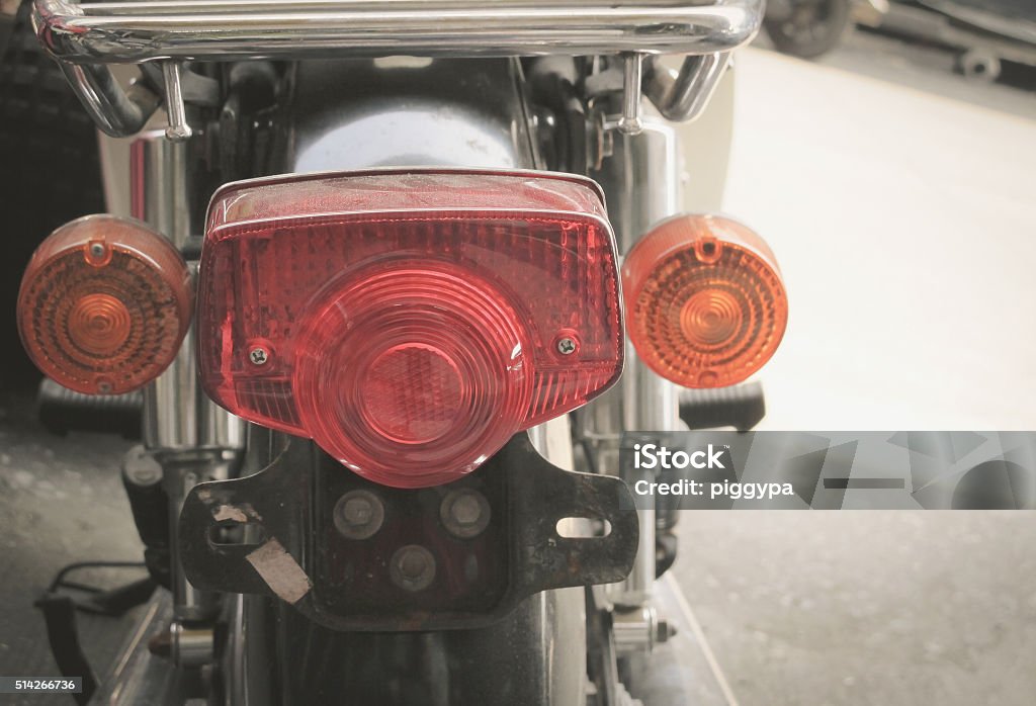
(1) need width of the turn signal housing at (104, 304)
Answer in cm. Reply in plain English.
Solution: The turn signal housing at (104, 304) measures 7.6 centimetres across.
(2) Tell me how wide the red tail light lens at (409, 311) is. Answer in cm. Reply in plain English.
Solution: Measured across, the red tail light lens at (409, 311) comes to 16.5 centimetres.
(3) I'd like to know the width of the round red lens at (412, 372). Answer in cm. Reply in plain English.
Solution: Width-wise, the round red lens at (412, 372) comes in at 9.2 centimetres.
